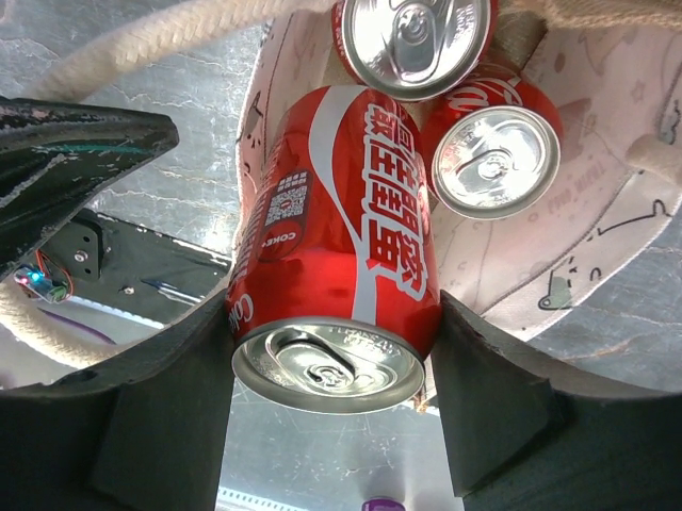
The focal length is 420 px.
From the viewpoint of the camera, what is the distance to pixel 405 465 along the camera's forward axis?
55.7 centimetres

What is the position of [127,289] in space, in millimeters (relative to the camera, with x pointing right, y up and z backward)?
(-211, -32, -409)

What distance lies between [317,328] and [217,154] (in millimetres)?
255

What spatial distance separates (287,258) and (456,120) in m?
0.107

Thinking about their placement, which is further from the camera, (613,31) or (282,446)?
(282,446)

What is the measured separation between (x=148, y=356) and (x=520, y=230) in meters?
0.192

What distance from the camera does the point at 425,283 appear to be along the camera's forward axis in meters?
0.113

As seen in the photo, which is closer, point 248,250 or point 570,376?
point 570,376

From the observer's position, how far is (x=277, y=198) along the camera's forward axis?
4.81 inches

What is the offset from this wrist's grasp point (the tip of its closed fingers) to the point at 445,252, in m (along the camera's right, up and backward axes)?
(0.067, 0.019, -0.109)

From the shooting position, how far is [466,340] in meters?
0.103

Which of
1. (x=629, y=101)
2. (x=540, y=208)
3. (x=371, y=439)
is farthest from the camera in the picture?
(x=371, y=439)

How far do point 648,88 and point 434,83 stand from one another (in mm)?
80

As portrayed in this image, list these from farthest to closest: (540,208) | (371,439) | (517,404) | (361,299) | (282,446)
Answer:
(282,446) > (371,439) > (540,208) > (361,299) > (517,404)

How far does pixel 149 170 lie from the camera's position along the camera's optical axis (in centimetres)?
33.4

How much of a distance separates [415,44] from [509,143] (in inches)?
2.23

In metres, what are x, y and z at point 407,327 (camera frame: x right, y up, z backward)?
(0.017, -0.018, -0.104)

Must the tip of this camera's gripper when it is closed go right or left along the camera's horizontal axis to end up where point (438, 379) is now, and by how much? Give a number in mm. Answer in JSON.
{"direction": "right", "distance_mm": 33}

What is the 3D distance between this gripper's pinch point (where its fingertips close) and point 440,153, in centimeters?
8.2

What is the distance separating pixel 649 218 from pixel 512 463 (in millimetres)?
128

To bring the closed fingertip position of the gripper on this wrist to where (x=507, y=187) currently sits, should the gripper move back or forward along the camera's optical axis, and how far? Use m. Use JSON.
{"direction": "forward", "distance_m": 0.037}

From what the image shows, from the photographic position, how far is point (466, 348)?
0.103 metres

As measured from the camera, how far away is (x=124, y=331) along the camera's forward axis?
0.455 meters

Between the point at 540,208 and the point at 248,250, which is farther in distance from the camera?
the point at 540,208

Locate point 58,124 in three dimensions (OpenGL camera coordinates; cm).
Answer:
(-6.5, 3.1, -9.5)

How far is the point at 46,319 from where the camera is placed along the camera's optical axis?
0.464ft

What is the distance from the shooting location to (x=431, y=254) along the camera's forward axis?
0.408ft
